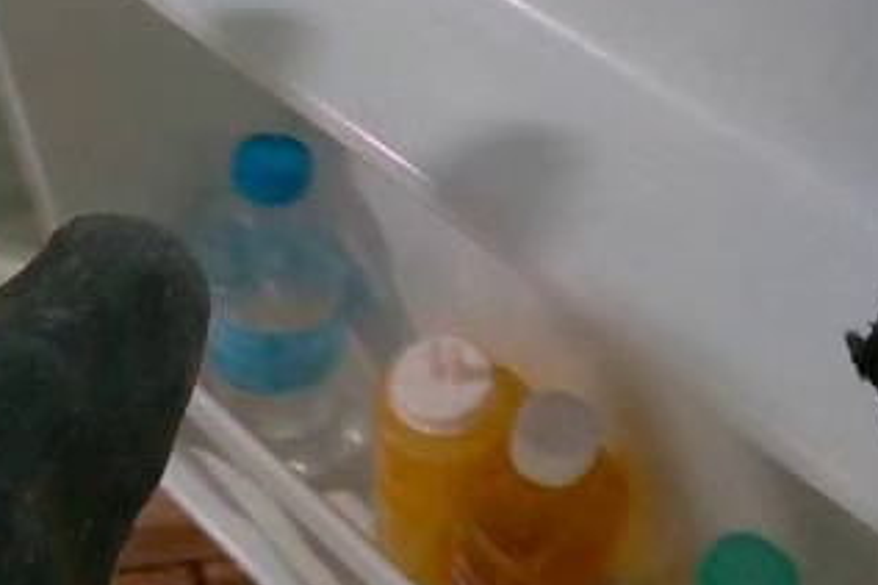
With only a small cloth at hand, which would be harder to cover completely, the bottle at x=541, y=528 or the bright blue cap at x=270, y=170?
The bottle
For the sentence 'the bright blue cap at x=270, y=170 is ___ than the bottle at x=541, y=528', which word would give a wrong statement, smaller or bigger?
Bigger
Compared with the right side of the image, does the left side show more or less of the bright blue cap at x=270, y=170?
More
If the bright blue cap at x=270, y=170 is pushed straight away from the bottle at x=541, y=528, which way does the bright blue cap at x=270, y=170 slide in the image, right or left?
Left
